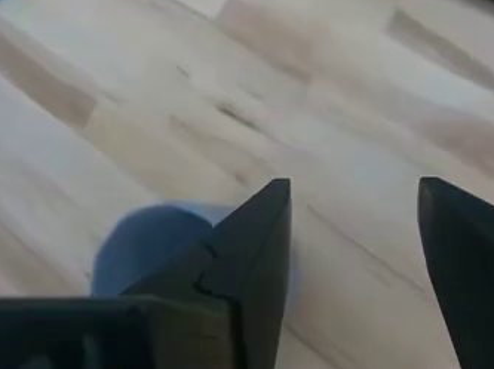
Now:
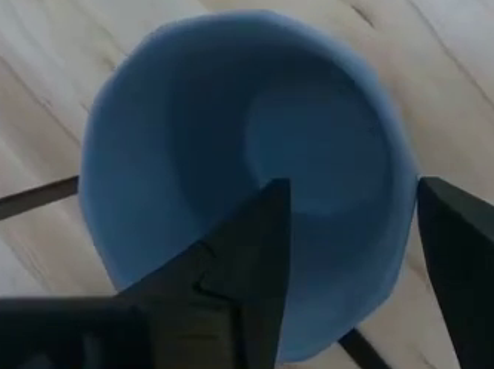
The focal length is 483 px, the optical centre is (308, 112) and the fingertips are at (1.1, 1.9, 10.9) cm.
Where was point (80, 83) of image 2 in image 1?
[80, 256]
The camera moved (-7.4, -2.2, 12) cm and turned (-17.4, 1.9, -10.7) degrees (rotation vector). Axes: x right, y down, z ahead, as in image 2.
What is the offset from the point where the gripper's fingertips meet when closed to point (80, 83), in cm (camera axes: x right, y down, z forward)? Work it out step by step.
In image 1: (80, 256)
Lens distortion: small, but the shift is too small to rely on once the turn is undone
Estimated depth: about 22.4 cm
Right of the camera = (x - centre x) * depth / focal length = (80 - 308) * 22.4 / 483 = -10.6 cm
Down from the camera = (y - centre y) * depth / focal length = (83 - 112) * 22.4 / 483 = -1.3 cm
Offset = (right, down, depth) - fingertips = (-10.6, -1.3, 22.4) - (1.1, 1.9, 10.9) = (-11.7, -3.2, 11.5) cm
Between the fingers? no
